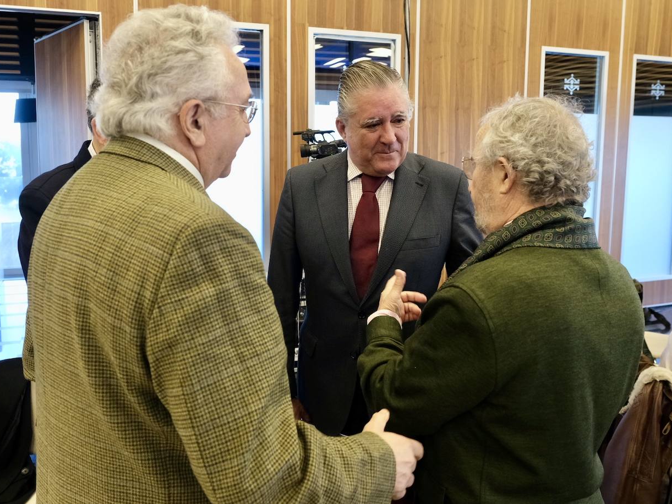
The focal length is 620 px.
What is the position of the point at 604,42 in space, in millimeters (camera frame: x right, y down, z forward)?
(2554, -2001, 5922)

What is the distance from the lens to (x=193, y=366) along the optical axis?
837mm

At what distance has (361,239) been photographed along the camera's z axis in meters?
2.07

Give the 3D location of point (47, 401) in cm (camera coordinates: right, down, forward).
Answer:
(-49, 26, 106)

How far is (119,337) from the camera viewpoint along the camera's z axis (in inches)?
34.2

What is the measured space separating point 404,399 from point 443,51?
14.9 ft

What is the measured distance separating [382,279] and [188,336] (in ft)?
3.95

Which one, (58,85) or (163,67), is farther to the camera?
(58,85)

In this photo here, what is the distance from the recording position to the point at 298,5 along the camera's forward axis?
4753 millimetres

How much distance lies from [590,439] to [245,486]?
2.62ft

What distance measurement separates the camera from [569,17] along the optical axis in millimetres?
5734

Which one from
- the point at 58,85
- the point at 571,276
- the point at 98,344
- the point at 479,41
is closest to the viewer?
the point at 98,344

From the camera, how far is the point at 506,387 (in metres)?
1.21

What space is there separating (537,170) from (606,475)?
1.31 meters

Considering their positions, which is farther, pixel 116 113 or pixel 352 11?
pixel 352 11

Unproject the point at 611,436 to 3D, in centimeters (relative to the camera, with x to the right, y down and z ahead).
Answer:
(103, 69, 232)

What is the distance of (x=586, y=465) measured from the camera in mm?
1309

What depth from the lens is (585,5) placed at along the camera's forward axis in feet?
19.0

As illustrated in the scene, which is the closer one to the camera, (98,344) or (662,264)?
(98,344)

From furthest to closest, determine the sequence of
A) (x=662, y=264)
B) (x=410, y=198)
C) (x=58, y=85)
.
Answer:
(x=662, y=264) > (x=58, y=85) > (x=410, y=198)

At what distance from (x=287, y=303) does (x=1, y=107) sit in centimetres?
736

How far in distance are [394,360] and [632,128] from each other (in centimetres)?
584

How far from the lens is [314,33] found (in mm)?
4820
